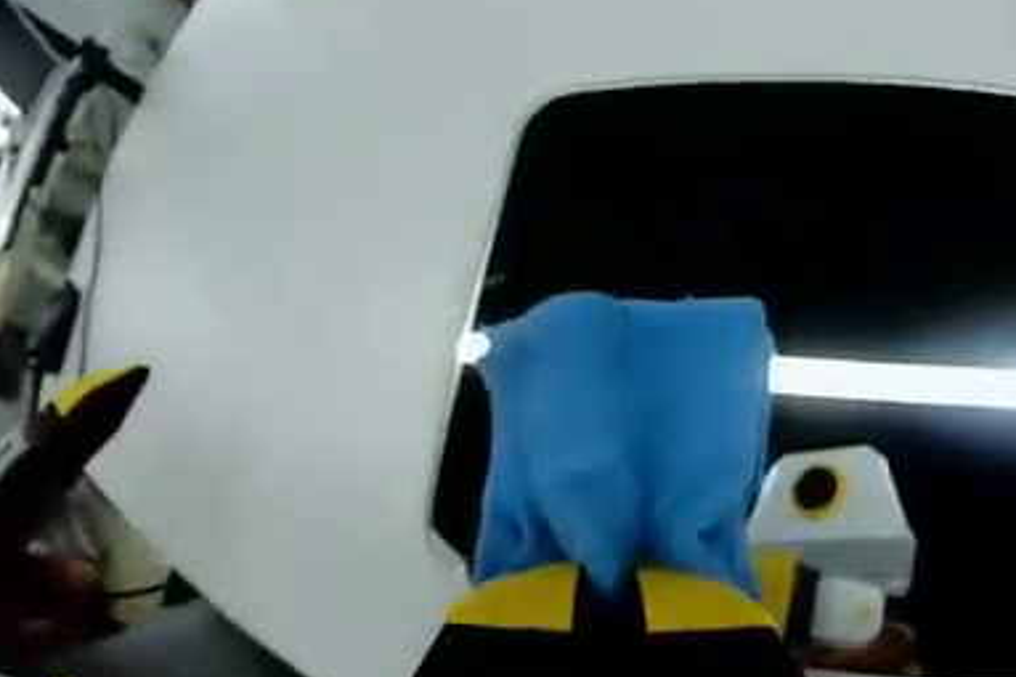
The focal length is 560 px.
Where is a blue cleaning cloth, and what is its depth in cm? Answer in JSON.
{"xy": [630, 404], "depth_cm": 11.3}
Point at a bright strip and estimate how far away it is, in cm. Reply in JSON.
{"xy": [794, 378], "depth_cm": 13.0}
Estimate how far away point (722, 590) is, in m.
0.093
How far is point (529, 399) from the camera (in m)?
0.116
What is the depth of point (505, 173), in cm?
19.4
